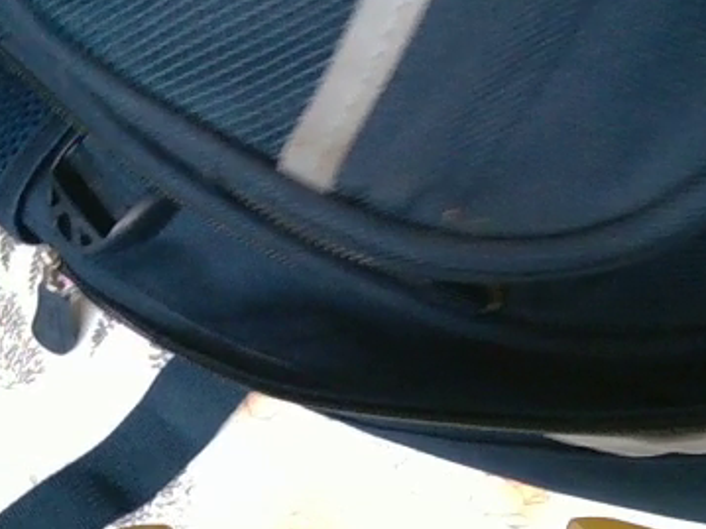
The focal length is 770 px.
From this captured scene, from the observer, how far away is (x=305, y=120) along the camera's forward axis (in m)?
0.114

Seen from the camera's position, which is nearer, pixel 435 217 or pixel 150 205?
pixel 435 217

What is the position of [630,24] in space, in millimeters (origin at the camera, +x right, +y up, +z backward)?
(35, 31, -97)

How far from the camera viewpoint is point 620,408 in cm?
12.7

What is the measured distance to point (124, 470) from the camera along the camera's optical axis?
22.3cm

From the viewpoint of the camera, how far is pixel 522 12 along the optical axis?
0.101 metres

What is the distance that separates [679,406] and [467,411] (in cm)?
3.7

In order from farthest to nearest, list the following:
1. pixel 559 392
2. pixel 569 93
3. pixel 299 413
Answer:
pixel 299 413
pixel 559 392
pixel 569 93

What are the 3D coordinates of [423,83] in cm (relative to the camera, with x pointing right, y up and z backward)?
(1.0, 2.5, -10.7)

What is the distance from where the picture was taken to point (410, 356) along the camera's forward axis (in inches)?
5.92

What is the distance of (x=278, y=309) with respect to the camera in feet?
0.560

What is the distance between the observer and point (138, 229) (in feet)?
0.625

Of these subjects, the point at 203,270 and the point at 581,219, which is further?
the point at 203,270

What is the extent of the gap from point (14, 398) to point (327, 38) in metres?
0.184

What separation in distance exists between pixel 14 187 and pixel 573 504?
0.545 feet

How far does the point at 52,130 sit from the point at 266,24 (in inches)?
4.26

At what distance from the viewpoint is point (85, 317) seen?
0.237 metres

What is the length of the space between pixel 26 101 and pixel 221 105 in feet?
0.364

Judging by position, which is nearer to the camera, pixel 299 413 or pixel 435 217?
pixel 435 217

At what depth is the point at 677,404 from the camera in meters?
0.123

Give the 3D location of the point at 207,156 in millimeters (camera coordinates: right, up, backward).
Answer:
(-24, 17, -125)

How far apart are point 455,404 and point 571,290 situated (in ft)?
0.110

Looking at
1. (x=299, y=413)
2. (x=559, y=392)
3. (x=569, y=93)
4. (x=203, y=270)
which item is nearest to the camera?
(x=569, y=93)
